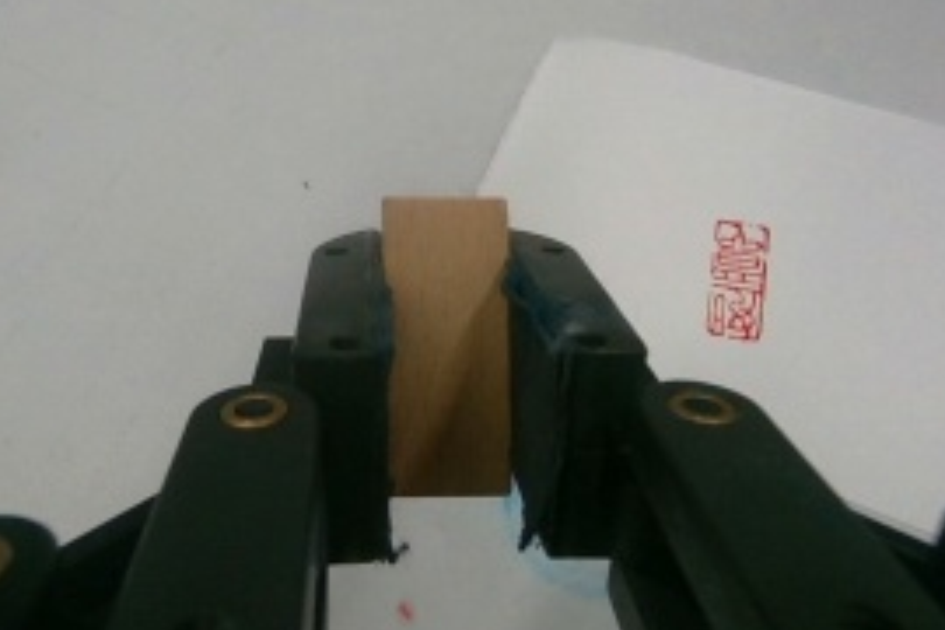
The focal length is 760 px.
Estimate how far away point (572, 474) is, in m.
0.085
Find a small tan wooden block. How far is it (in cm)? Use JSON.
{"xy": [442, 232], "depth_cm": 10.0}
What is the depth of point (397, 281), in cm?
10.0
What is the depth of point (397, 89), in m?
0.220
